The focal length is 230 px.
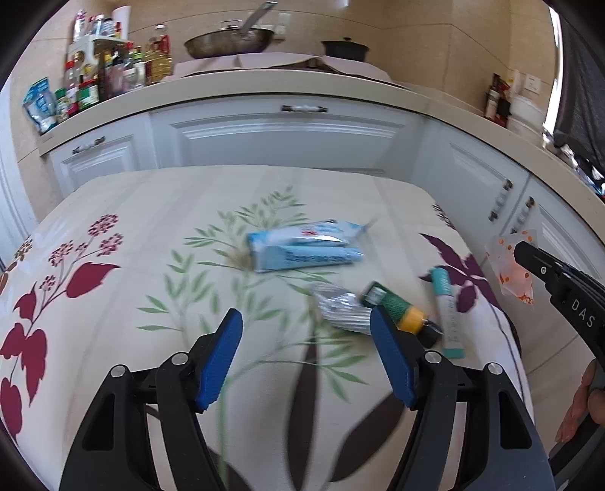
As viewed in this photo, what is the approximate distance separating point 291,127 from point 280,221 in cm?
39.8

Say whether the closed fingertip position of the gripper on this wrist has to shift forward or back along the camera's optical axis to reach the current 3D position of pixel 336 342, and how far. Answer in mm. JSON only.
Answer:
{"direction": "forward", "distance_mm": 26}

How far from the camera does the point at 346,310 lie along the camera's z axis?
0.537 feet

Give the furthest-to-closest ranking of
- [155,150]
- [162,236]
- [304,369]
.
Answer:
[155,150]
[162,236]
[304,369]

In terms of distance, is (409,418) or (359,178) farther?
(359,178)

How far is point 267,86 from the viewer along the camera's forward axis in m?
0.429

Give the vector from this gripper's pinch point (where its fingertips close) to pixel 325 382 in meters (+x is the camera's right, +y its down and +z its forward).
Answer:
(0.013, 0.049, 0.004)

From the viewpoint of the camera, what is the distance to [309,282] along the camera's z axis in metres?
0.196

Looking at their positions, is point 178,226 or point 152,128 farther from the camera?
point 152,128

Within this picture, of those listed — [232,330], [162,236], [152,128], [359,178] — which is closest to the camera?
[232,330]

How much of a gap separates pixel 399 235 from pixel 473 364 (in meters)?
0.168

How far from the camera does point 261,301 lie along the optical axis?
178 mm

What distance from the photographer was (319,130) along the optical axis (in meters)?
0.558

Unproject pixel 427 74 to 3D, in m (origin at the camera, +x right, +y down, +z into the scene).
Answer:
(0.474, -0.696, 0.603)

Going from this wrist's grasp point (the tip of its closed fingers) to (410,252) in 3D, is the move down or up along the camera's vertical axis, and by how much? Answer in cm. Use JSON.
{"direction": "up", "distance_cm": 3.6}

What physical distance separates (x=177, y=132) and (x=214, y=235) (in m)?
0.425

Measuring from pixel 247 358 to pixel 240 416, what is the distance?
0.042 meters

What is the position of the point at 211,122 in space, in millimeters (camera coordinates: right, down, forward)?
(-230, -321, 466)

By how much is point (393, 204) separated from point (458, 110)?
0.452 m

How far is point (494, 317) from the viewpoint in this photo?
0.564 ft

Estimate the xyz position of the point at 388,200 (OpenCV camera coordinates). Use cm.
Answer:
(12.1, -7.8, 32.0)

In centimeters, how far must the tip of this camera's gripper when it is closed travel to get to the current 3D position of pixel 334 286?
6.6

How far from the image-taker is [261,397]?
12.3cm

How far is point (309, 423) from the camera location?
113mm

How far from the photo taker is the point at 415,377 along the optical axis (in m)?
0.067

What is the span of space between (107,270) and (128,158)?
445 millimetres

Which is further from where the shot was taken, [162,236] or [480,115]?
[480,115]
